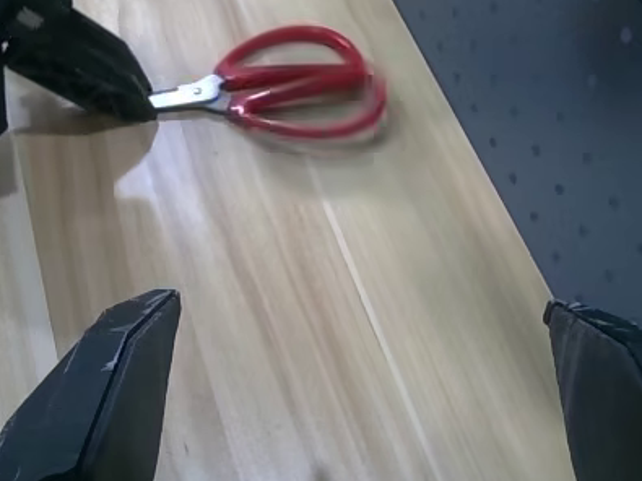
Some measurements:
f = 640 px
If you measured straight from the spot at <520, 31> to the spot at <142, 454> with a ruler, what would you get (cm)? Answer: Roughly 28.6 cm
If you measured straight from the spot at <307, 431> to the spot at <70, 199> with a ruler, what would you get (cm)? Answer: Roughly 15.2 cm
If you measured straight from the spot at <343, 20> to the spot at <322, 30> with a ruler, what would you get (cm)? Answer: Roughly 2.5 cm
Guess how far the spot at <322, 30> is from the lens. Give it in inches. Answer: Roughly 15.2 in
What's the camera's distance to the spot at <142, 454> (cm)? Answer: Roughly 9.9 cm
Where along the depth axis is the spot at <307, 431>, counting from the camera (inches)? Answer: Roughly 10.3 in
